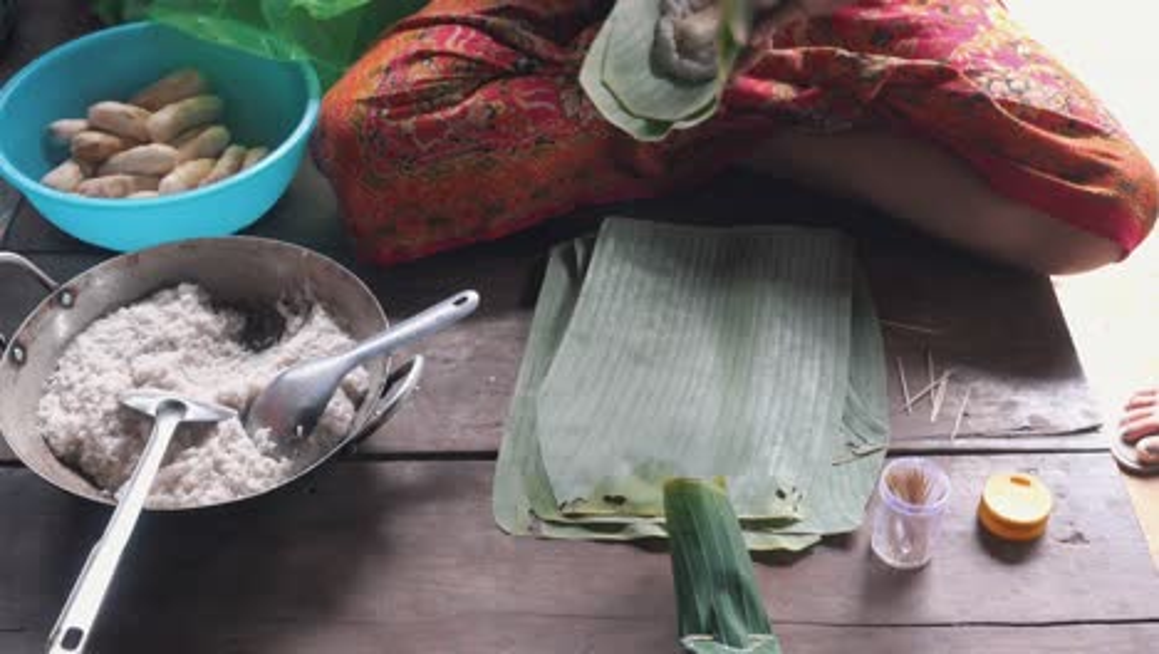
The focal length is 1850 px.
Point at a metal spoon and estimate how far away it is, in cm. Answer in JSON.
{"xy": [328, 372], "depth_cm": 134.8}
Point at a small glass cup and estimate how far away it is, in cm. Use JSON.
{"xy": [907, 516], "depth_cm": 133.7}
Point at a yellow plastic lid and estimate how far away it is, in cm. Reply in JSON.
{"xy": [1016, 506], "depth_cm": 137.3}
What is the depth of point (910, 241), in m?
1.636
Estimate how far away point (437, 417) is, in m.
1.478
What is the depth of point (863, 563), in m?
1.364
